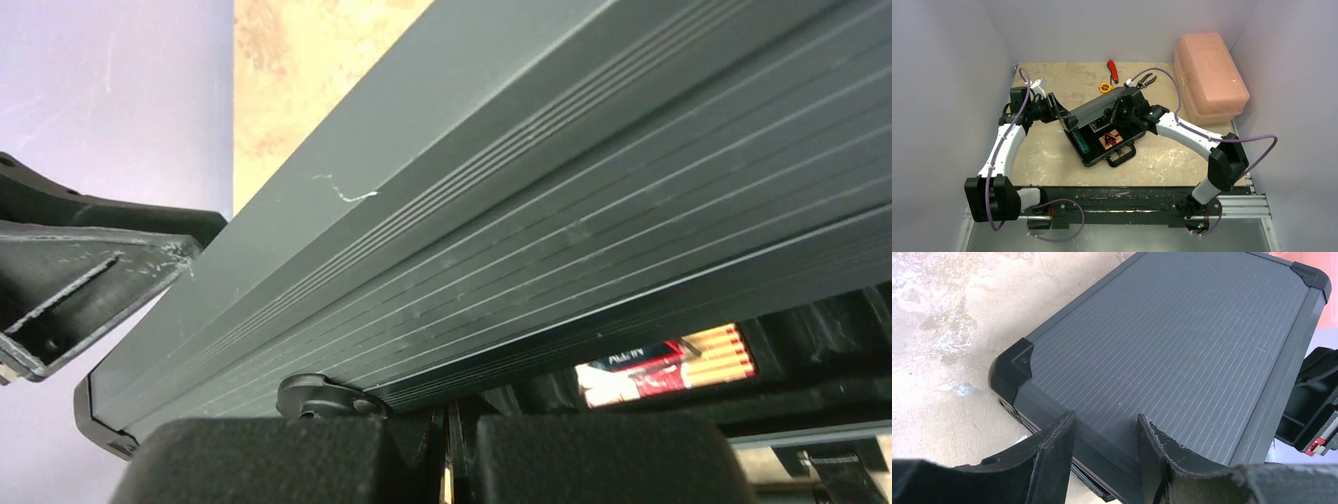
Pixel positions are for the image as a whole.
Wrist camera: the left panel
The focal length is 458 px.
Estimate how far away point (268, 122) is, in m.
0.521
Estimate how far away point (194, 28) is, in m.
0.541
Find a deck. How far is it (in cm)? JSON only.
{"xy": [668, 362], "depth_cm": 23.8}
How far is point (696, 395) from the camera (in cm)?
23.0
